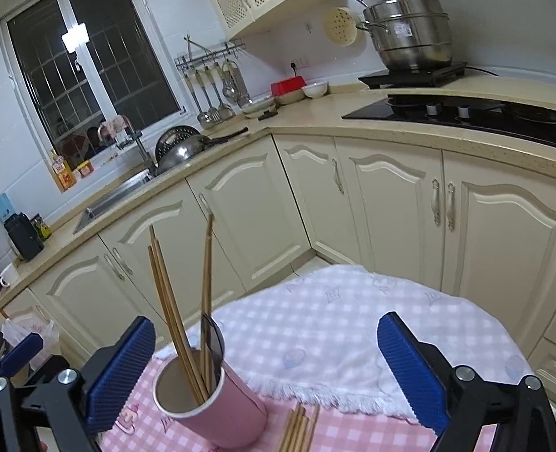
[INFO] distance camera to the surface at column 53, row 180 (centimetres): 121.7
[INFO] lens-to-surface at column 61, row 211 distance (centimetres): 128.5
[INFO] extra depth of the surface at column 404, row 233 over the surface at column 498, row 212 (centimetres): 34.7
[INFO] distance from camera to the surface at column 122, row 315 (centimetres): 109.8
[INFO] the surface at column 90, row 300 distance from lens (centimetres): 99.8
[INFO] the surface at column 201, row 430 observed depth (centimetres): 20.7
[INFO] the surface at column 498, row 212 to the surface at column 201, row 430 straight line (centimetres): 70.0
